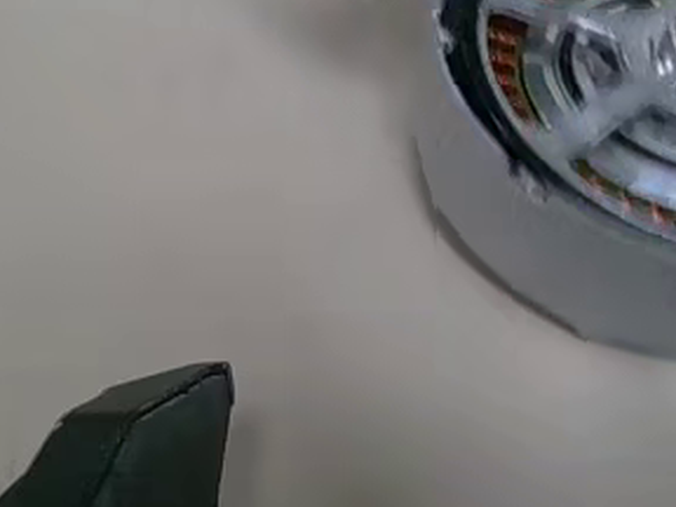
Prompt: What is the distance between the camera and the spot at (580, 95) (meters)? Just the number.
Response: 0.14

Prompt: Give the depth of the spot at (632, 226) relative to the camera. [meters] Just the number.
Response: 0.13

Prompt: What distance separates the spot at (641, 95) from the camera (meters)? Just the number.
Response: 0.14

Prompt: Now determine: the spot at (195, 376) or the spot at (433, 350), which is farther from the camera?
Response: spot at (433, 350)

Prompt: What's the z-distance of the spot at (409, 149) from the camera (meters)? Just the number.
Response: 0.17

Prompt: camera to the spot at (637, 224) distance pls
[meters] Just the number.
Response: 0.13

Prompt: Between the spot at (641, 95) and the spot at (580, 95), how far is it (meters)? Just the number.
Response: 0.01

